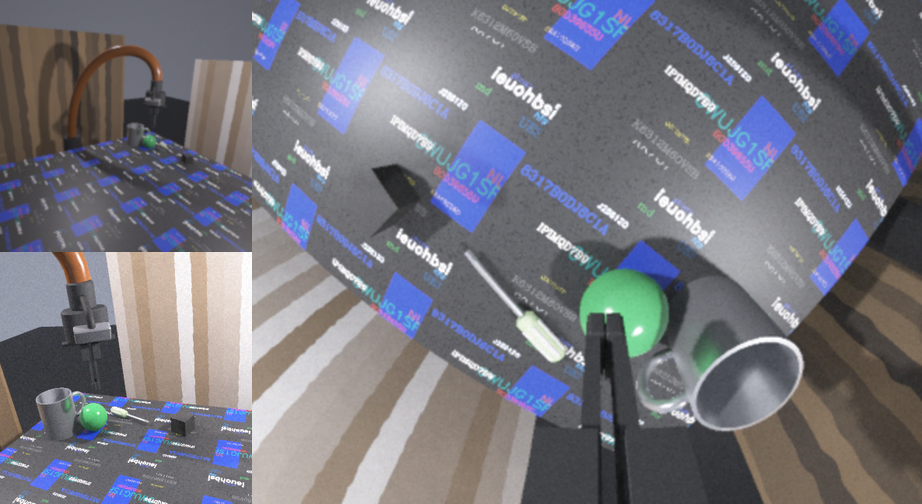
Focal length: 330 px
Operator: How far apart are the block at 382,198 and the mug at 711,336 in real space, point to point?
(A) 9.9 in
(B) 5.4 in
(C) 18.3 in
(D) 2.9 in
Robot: (A) 9.9 in
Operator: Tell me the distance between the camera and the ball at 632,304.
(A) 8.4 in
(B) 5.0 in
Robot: (A) 8.4 in
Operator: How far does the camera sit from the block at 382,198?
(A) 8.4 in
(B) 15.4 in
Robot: (A) 8.4 in
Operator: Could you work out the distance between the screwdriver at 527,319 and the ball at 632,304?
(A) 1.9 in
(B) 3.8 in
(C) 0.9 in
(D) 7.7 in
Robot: (B) 3.8 in
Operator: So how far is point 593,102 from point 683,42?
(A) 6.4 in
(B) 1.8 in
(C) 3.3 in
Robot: (C) 3.3 in
